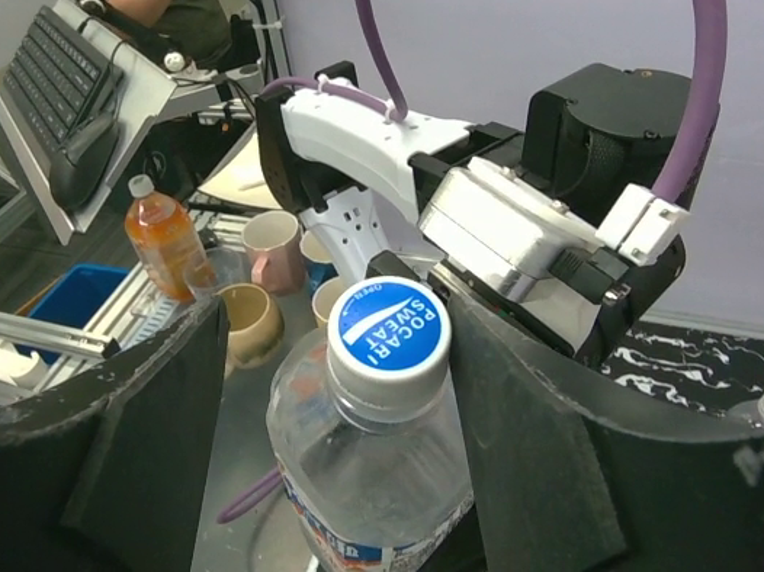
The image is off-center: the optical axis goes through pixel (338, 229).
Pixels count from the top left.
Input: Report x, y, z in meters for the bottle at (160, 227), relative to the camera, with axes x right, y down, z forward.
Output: [-0.250, -0.004, 0.799]
